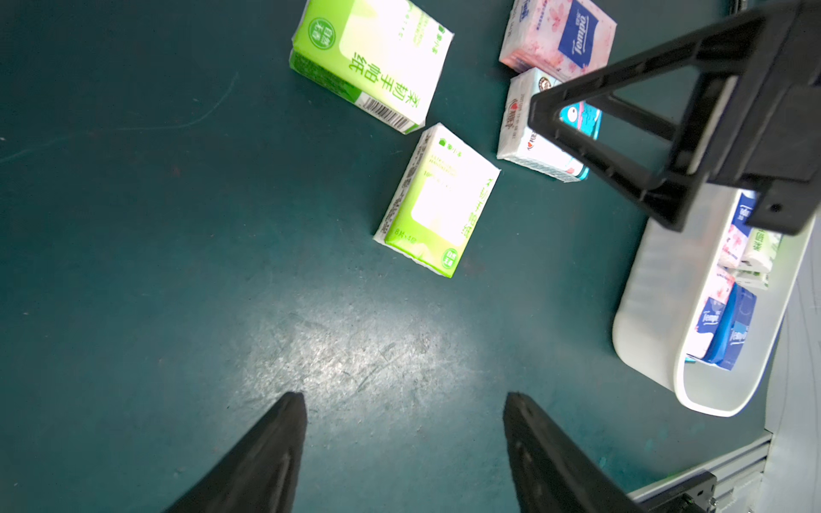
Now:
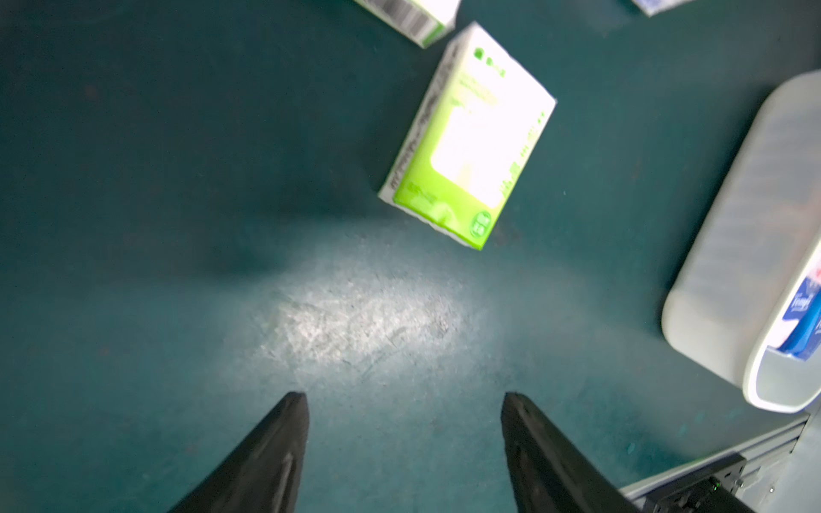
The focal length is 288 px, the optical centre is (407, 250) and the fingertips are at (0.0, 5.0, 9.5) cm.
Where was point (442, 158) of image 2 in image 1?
[419, 211]
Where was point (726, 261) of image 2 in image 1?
[653, 286]
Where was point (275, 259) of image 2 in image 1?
[293, 287]
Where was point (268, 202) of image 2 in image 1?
[291, 244]
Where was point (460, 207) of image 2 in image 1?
[433, 246]
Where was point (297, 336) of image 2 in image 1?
[307, 350]
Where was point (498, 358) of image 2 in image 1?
[473, 372]
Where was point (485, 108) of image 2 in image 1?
[448, 178]
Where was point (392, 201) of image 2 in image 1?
[384, 242]
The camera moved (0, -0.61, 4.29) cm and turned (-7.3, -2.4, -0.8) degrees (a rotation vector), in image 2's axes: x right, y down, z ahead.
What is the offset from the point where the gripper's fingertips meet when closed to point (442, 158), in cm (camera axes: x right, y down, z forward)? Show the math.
Match in image 1: (419, 211)
Lens distortion: small, but non-square pixels can throw off triangulation
Depth by eye ≈ 11.7 cm
Right of the camera ≈ 1.4 cm
Down from the camera ≈ -3.5 cm
From the fingertips = (right, down, depth) - fingertips = (1.4, -3.5, 11.7) - (0.0, 5.0, 9.5) = (1.4, -8.5, 2.2) cm
Would closing now pinch that exact spot? no
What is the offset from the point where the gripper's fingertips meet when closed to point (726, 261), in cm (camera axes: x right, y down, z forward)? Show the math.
Match in image 1: (653, 286)
Lens distortion: small
With the camera's turn undone = (653, 286) rotated by (7.3, 2.4, 0.8) degrees = (672, 253)
Disparity in x = 672 - 726 = -54 px
Pixels from centre = 672 - 407 = 265 px
Depth = (focal length × move right - pixels from centre × move ahead) / disparity = (288 × 0 - 265 × 4.29) / (-54) = (0 - 1136.85) / (-54) = -1136.85 / (-54) = 21.1 cm
Right of the camera ≈ 23.6 cm
Down from the camera ≈ 0.8 cm
From the fingertips = (right, down, depth) - fingertips = (23.6, 0.8, 21.1) - (0.0, 5.0, 9.5) = (23.6, -4.2, 11.6) cm
Would closing now pinch that exact spot? no
